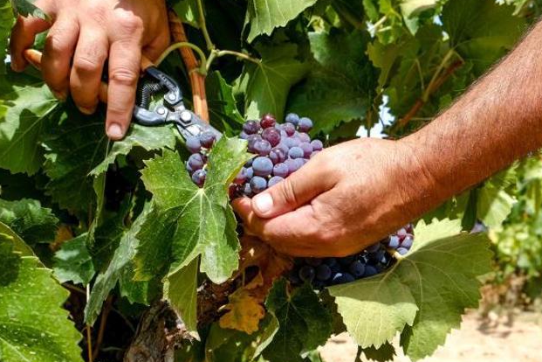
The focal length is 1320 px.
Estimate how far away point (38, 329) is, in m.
0.782
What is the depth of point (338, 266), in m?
0.987
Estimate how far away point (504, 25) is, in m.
1.182
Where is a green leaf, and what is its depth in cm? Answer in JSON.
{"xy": [191, 214], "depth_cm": 91.1}
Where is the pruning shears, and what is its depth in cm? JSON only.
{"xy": [144, 100], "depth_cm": 99.0}
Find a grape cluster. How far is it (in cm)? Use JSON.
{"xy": [353, 262], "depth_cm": 98.8}
